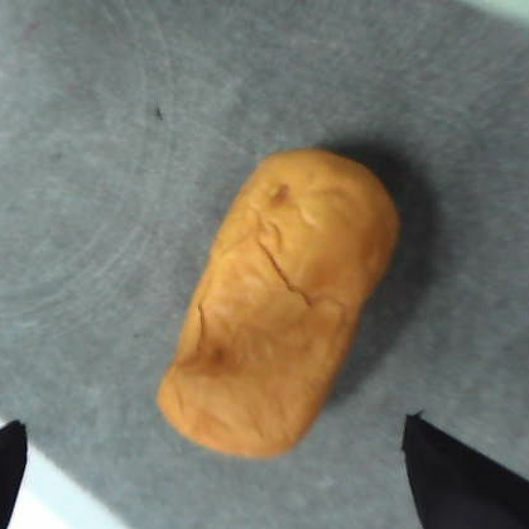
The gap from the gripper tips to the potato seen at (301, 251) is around 5.2 centimeters.
